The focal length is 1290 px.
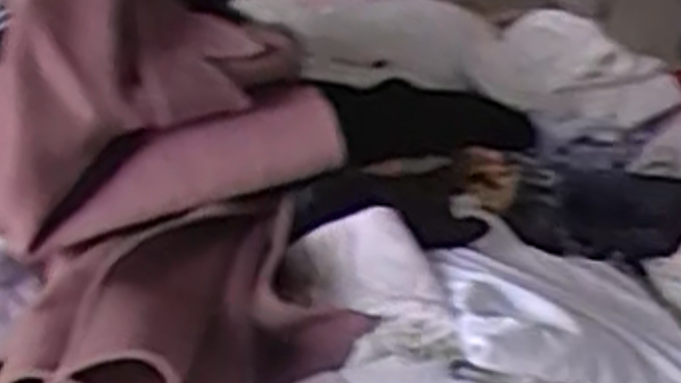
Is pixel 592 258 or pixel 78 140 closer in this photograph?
pixel 78 140

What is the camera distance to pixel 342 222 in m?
1.180

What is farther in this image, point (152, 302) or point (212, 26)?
point (212, 26)

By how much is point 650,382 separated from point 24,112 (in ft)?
2.003

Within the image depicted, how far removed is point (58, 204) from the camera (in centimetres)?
119.1

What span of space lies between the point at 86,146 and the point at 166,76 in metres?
0.100

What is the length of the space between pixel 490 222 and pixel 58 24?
460 millimetres

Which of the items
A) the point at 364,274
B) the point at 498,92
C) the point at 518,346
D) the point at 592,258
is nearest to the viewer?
the point at 518,346

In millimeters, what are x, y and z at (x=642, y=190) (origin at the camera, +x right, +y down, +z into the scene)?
(351, -1, 1491)

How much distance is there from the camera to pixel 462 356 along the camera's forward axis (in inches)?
41.72

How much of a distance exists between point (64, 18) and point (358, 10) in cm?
89.9

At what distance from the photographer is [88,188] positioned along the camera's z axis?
117.6 cm

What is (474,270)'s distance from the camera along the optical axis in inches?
46.67

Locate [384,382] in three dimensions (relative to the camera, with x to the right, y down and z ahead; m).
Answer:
(0.036, 0.154, 1.052)

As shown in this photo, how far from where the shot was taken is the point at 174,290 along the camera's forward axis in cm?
108.6

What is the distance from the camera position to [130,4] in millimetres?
1235

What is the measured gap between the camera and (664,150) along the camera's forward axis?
5.422 feet

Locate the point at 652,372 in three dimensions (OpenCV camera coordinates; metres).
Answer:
(0.261, 0.151, 1.075)

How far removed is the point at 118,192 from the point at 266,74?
191 millimetres

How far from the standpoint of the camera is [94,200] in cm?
117.2

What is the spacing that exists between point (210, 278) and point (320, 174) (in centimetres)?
15.8

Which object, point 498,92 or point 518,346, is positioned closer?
point 518,346

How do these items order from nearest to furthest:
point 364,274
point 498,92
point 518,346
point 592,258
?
point 518,346 < point 364,274 < point 592,258 < point 498,92
